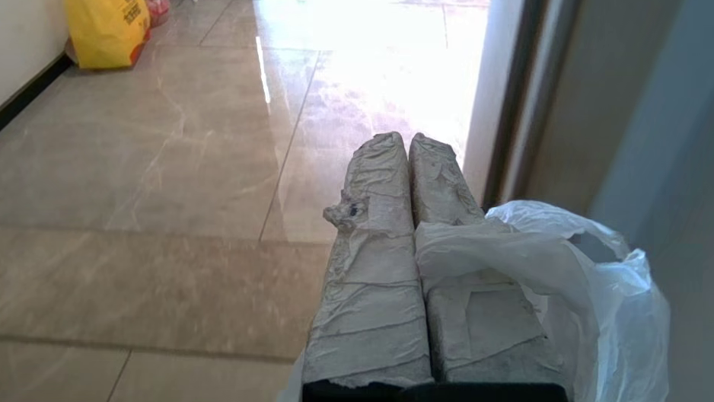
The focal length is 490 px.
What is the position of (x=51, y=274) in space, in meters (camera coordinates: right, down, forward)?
(-0.591, 0.141, 0.954)

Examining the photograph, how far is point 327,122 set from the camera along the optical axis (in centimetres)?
131.3

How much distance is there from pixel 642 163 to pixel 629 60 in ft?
0.425

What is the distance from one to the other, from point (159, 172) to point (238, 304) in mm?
451

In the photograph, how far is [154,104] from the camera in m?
1.379

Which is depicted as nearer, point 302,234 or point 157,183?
point 302,234

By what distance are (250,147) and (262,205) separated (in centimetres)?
21.7

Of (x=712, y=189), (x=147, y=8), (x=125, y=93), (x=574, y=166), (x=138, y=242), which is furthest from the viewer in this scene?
(x=147, y=8)

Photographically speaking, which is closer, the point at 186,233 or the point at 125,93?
the point at 186,233

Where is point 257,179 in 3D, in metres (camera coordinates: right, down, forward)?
(-0.234, -0.051, 1.149)

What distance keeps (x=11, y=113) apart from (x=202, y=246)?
79.5 cm

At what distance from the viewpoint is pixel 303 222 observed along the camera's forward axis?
1050mm

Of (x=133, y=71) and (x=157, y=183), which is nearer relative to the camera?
(x=157, y=183)

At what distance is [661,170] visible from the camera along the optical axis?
499mm

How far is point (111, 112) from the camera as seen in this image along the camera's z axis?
135.5 cm

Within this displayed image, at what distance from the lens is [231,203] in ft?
3.577

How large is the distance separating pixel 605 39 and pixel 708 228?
196mm

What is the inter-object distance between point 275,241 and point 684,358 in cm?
72.8

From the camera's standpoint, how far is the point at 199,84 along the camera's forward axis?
146.1cm

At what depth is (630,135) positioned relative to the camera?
18.48 inches

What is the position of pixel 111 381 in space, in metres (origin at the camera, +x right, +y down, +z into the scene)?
(-0.395, 0.289, 0.800)

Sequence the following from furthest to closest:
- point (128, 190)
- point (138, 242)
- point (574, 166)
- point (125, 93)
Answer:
1. point (125, 93)
2. point (128, 190)
3. point (138, 242)
4. point (574, 166)

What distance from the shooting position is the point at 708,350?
435mm
